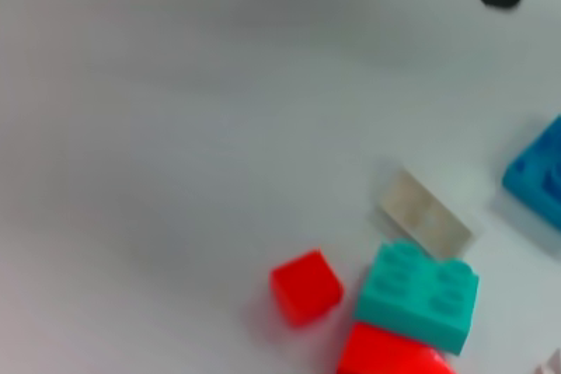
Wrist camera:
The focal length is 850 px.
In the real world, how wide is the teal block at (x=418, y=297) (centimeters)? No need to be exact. It measures about 3 centimeters.
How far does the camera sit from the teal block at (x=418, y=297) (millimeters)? It's about 234 millimeters away.
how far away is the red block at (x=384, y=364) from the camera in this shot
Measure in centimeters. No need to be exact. Looks like 23 centimeters.
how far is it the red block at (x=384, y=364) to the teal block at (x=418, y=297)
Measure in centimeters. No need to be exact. Close to 2 centimeters.
